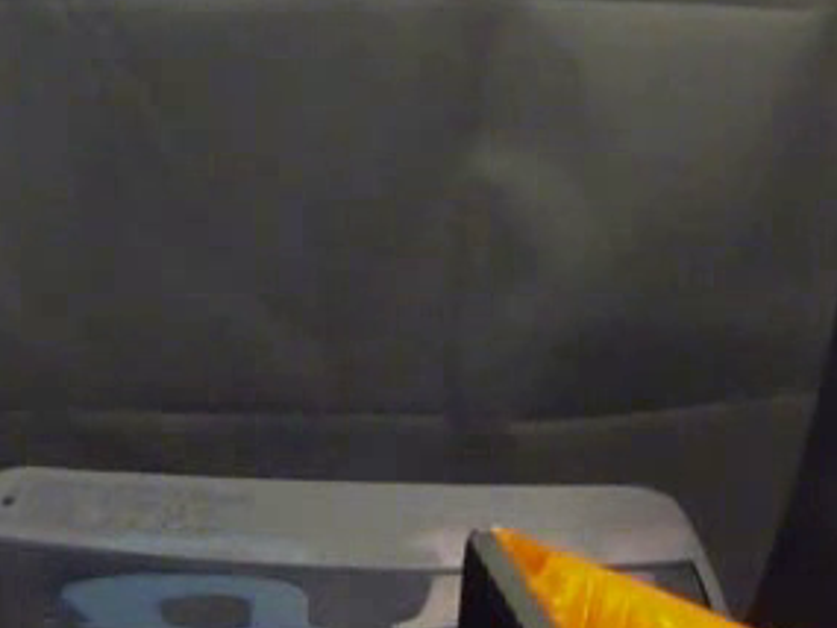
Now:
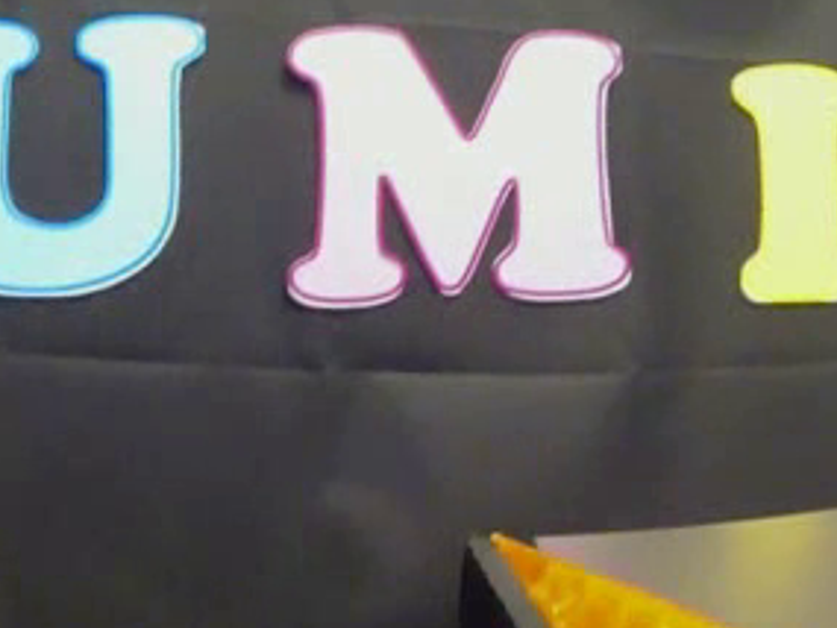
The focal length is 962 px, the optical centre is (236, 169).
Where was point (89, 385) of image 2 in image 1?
[174, 27]
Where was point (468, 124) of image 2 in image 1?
out of view
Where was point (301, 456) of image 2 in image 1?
[445, 116]
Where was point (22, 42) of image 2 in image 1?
out of view
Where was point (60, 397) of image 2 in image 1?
[140, 55]
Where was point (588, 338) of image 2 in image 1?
out of view
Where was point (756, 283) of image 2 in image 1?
out of view
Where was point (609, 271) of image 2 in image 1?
out of view
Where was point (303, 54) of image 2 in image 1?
out of view
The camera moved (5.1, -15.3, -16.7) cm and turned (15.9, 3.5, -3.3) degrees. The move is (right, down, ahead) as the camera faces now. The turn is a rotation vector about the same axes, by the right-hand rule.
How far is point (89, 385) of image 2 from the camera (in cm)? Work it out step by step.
Match in image 1: (174, 27)
Lens distortion: too large to triangulate
Depth ~ 89.5 cm
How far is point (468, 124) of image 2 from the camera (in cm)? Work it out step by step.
Match in image 1: out of view, so can't triangulate
Depth ~ 95.2 cm
